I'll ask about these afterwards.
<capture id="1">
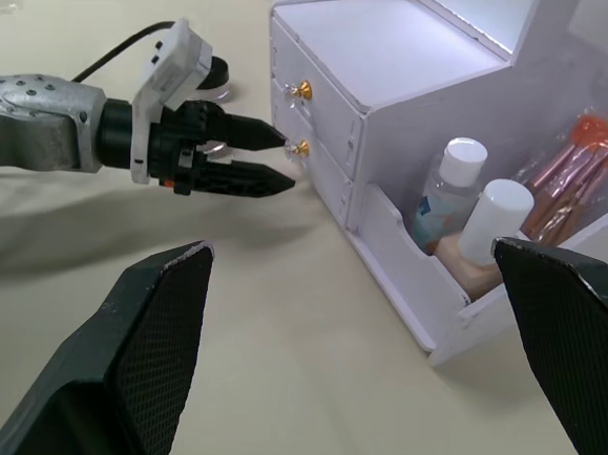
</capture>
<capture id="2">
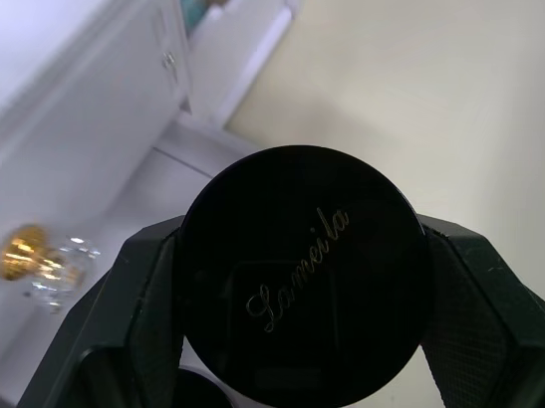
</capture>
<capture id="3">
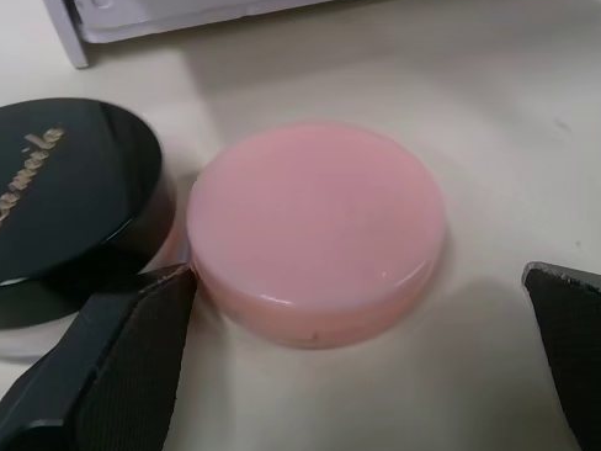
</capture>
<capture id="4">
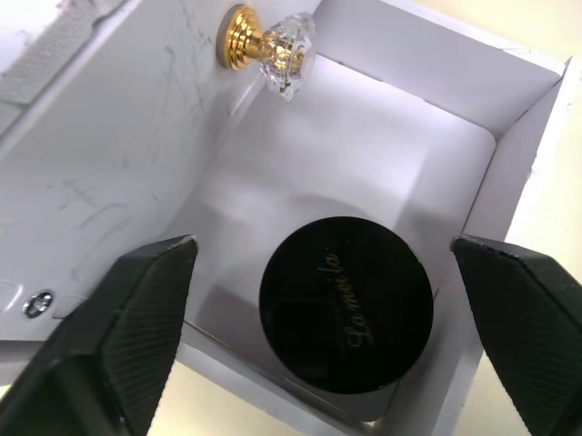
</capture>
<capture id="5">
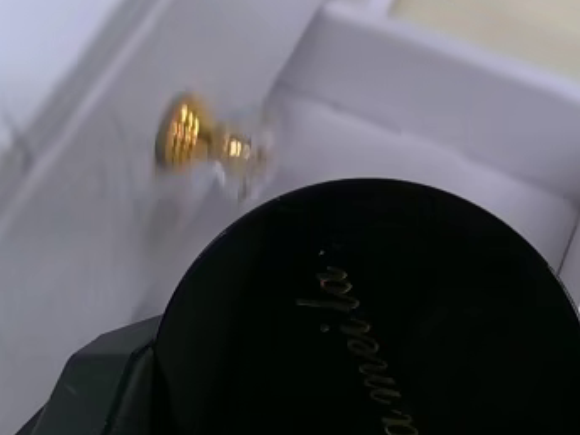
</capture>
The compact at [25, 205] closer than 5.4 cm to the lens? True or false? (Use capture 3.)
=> false
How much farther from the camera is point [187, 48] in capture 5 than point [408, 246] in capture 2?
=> 4.3 cm
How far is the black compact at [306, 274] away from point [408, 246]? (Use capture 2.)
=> 2.1 cm
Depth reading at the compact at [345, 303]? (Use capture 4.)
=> 8.5 cm
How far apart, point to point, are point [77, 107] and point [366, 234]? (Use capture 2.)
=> 7.4 cm
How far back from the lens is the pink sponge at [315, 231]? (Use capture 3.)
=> 9.2 cm
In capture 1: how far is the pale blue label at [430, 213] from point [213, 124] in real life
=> 18.3 cm
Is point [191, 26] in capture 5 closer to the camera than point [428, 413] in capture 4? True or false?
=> false
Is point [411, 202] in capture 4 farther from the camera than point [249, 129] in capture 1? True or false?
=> false
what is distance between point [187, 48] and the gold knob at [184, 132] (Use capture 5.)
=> 1.5 cm
